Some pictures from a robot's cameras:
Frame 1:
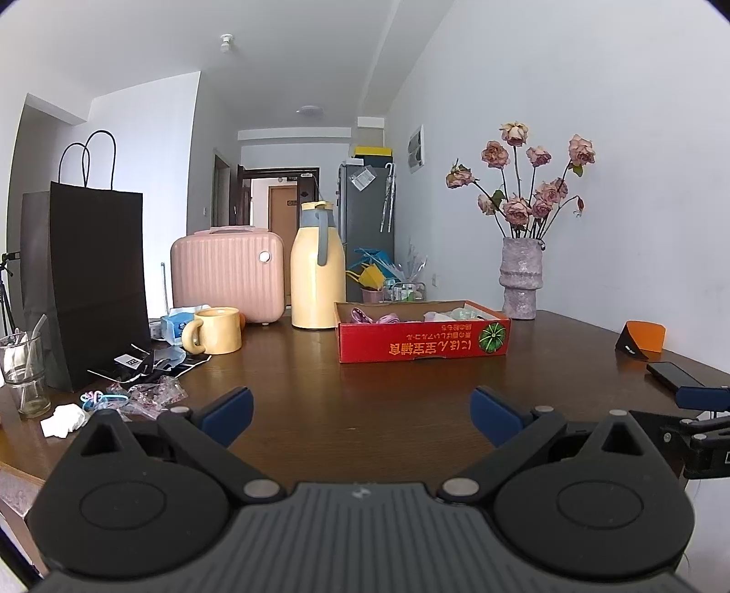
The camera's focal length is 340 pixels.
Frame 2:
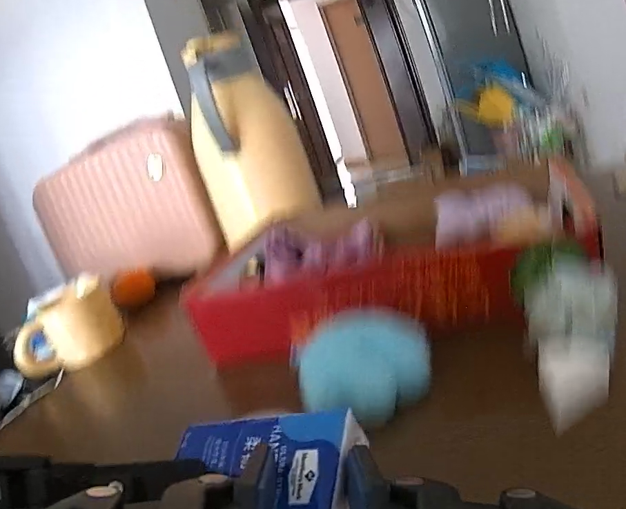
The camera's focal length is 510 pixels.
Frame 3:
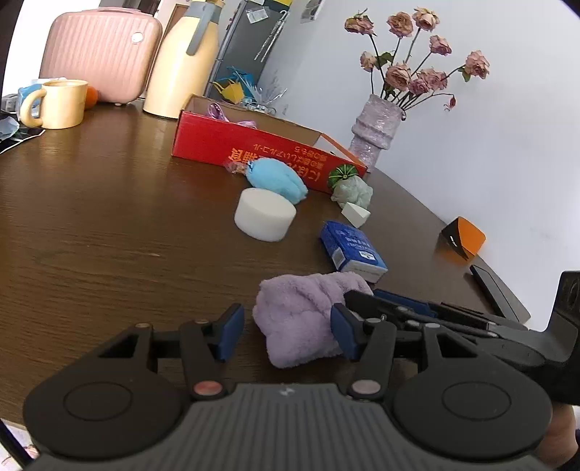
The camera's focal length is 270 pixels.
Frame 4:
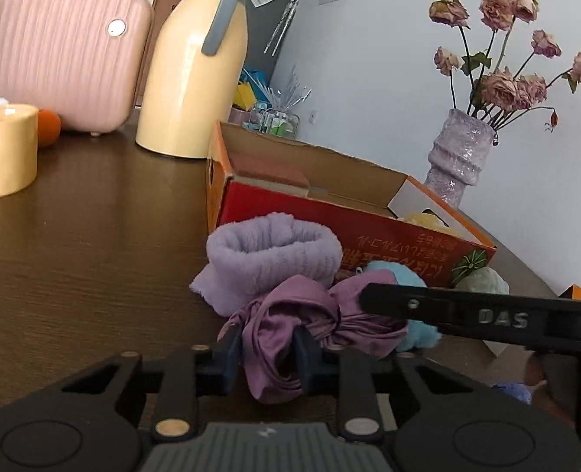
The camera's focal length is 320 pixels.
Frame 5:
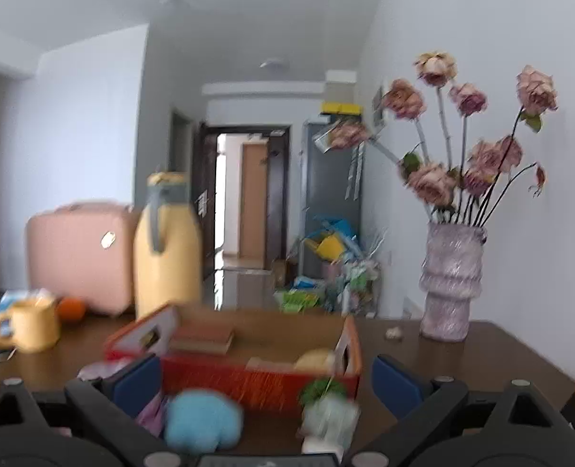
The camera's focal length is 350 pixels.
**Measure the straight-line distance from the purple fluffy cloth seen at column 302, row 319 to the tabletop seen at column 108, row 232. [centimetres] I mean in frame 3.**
16.9 cm

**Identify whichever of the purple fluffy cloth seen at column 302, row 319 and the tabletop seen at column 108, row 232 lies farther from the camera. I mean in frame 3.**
the tabletop

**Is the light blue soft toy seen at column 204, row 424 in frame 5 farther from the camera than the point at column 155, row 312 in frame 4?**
yes

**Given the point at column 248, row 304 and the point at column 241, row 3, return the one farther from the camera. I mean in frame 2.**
the point at column 241, row 3

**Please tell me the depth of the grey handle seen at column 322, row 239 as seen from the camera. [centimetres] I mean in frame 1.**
73.5 cm

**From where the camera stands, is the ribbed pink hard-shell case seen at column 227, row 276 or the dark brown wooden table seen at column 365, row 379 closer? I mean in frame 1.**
the dark brown wooden table

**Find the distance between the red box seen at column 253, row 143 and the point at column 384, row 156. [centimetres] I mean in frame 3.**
77.7 cm

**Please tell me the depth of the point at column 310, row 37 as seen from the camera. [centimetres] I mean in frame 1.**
206.1 cm

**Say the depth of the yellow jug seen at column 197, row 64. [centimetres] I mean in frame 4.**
36.8 cm

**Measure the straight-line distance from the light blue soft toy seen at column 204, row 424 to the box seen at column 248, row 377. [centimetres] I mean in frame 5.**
7.8 cm

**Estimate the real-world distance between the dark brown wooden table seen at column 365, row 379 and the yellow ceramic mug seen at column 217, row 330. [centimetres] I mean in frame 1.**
29.6 cm

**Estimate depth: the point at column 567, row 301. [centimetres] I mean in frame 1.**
96.3 cm

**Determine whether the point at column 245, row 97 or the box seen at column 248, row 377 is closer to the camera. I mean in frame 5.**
the box seen at column 248, row 377

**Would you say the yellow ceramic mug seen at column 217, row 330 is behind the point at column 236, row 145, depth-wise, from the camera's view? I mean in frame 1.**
no

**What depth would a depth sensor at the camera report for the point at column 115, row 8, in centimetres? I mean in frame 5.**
227.8 cm

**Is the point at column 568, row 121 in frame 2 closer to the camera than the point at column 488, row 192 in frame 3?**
no

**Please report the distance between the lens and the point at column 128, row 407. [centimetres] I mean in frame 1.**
34.1 cm

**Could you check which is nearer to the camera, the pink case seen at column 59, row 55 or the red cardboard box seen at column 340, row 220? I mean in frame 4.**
the red cardboard box

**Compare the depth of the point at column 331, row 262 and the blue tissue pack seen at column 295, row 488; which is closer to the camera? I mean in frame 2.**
the blue tissue pack seen at column 295, row 488

